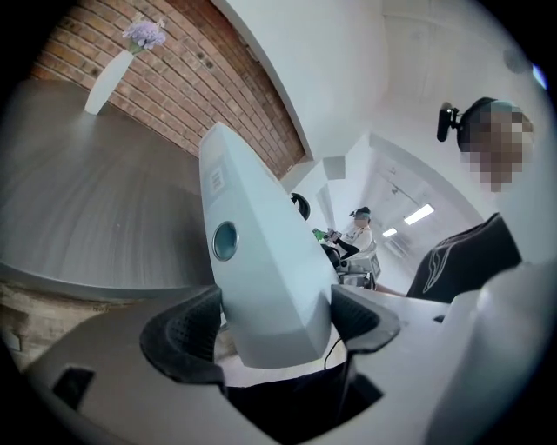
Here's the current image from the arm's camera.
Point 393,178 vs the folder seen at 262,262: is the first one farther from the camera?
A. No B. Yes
B

